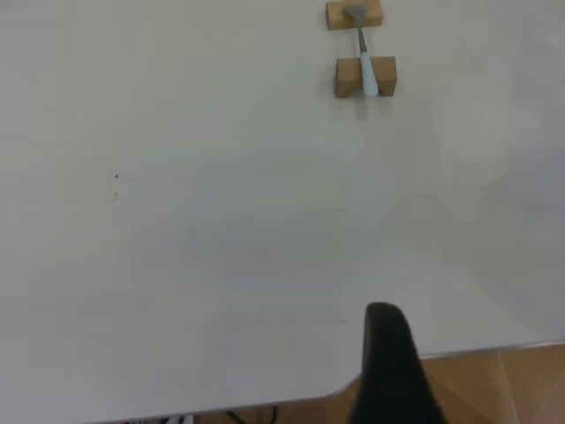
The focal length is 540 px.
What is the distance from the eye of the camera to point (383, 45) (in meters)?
0.608

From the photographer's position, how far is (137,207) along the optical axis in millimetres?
529

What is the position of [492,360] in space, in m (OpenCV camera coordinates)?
(0.519, 0.363, 1.389)

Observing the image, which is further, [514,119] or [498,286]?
[514,119]

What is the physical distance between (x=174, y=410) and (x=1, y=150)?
0.325m

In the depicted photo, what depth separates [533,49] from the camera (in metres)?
0.597

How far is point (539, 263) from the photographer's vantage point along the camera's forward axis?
488mm

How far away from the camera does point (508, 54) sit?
595 millimetres

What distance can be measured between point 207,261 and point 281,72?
23.1 centimetres

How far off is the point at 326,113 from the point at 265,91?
0.072 m

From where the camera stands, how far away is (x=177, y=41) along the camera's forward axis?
0.622 m

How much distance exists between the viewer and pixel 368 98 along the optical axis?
0.577m

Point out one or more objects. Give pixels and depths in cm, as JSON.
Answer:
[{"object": "spoon", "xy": [366, 62], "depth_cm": 54.6}]

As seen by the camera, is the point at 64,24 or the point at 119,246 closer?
the point at 119,246

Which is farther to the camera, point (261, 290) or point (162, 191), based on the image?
point (162, 191)

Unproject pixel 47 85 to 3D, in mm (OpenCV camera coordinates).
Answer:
(-264, -146, 599)

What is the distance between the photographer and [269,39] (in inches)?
24.34

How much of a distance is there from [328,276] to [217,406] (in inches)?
5.76
